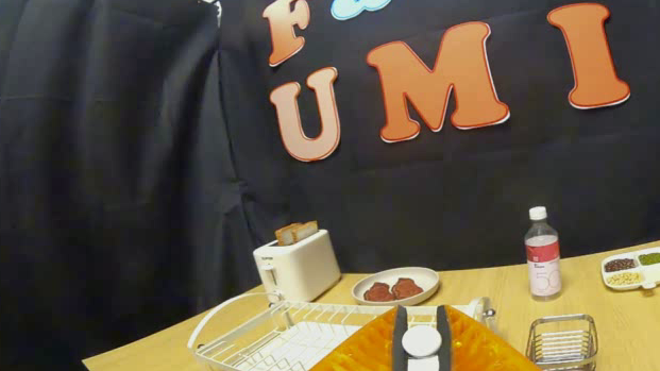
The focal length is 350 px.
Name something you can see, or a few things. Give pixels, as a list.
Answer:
- white spoon [422,343]

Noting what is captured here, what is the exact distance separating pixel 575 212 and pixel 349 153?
0.640m

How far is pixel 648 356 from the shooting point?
0.758 feet

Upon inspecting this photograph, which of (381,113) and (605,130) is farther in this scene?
(381,113)

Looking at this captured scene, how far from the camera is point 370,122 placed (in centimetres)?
95.0

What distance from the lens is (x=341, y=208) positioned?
1.043 m

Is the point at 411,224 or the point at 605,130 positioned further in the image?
the point at 411,224

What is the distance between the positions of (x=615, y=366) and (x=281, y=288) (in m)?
0.641

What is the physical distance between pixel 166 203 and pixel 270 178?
14.93 inches

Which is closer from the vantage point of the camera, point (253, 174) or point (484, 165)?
point (484, 165)

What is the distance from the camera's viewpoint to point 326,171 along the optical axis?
1.056 metres

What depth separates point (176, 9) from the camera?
1.136 m

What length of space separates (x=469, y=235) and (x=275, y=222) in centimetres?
66.1

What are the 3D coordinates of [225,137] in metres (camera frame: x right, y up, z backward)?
(-0.399, 0.196, -1.264)

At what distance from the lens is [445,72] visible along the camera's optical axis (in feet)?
2.652

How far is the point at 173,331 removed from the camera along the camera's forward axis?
2.294 ft

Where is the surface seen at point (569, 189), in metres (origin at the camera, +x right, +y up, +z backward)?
(0.550, -0.019, -0.673)

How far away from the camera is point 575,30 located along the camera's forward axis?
0.600 metres
